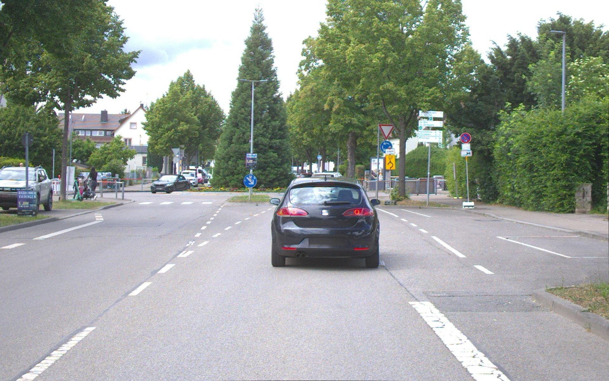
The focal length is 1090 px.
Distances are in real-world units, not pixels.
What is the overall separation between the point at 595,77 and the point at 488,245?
1913 centimetres

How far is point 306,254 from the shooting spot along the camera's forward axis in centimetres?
1647

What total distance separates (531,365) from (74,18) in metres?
24.2

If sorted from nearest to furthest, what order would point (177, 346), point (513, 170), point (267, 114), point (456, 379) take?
point (456, 379)
point (177, 346)
point (513, 170)
point (267, 114)

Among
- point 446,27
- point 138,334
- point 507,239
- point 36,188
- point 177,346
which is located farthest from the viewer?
point 446,27

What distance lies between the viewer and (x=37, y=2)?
30080mm

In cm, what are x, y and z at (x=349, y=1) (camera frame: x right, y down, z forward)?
(212, -832, 4907)

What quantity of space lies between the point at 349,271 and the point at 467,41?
3229cm

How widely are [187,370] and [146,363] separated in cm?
45

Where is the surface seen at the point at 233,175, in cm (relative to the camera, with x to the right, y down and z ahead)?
(-457, -72, 7195)

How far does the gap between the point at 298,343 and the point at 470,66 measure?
37.0 m

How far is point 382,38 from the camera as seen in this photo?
153ft

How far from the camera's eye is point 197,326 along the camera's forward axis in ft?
35.6

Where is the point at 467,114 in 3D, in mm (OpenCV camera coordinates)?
(7090, -3082, 46790)

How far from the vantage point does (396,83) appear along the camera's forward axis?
45.6 metres

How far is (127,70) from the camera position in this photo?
4694 centimetres

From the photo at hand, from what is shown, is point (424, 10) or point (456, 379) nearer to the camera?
point (456, 379)

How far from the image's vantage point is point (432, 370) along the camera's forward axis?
8537 millimetres

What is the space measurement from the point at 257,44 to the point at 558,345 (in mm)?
64721

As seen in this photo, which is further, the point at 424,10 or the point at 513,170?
the point at 424,10

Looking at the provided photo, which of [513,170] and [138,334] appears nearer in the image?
[138,334]

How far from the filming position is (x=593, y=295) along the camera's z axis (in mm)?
12656

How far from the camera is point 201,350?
9.37 metres
